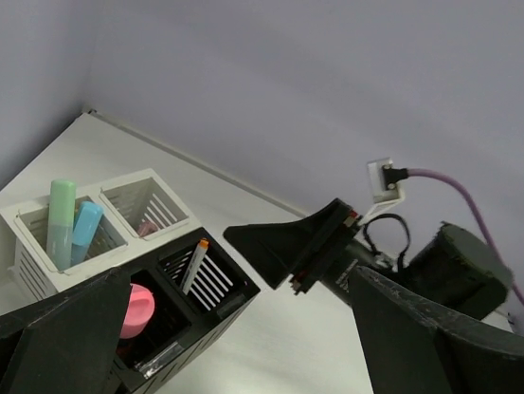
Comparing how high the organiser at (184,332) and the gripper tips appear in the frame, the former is lower.
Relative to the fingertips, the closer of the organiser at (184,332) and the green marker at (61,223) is the organiser.
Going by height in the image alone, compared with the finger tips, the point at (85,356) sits lower.
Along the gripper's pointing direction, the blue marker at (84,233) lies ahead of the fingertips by 16.0 cm.
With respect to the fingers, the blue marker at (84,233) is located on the left.
